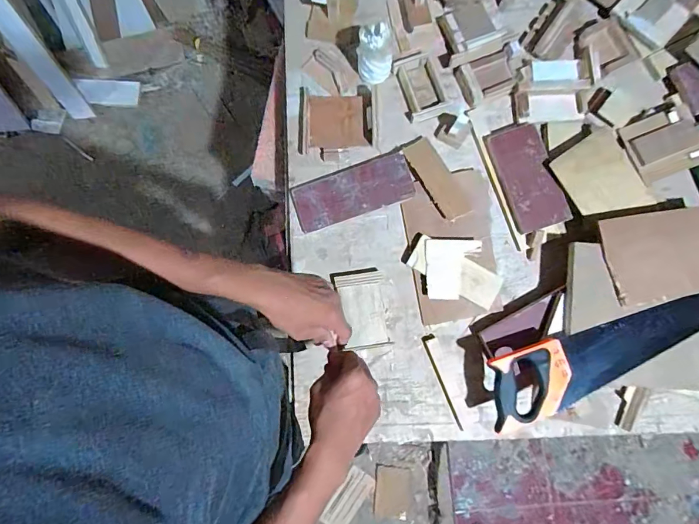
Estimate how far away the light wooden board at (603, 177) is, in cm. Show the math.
Edge pixels: (594, 131), (643, 206)
Real size ≈ 16.3 cm
Size in pixels = √((643 - 594)² + (206 - 131)²) = 90 px
Focal length ≈ 400 px
Depth = focal length · real size / size in pixels = 400 · 16.3 / 90 = 72.4 cm
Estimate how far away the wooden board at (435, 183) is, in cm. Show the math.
Edge pixels: (410, 141), (461, 216)
Real size ≈ 17.1 cm
Size in pixels = √((461 - 410)² + (216 - 141)²) = 91 px
Depth = focal length · real size / size in pixels = 400 · 17.1 / 91 = 75.2 cm
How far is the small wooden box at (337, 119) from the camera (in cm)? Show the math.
Edge pixels: (298, 126), (378, 126)
Real size ≈ 15.3 cm
Size in pixels = 378 - 298 = 80 px
Depth = focal length · real size / size in pixels = 400 · 15.3 / 80 = 76.5 cm
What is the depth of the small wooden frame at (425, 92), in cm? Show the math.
Edge pixels: (410, 56), (430, 118)
Real size ≈ 12.5 cm
Size in pixels = √((430 - 410)² + (118 - 56)²) = 65 px
Depth = focal length · real size / size in pixels = 400 · 12.5 / 65 = 76.9 cm
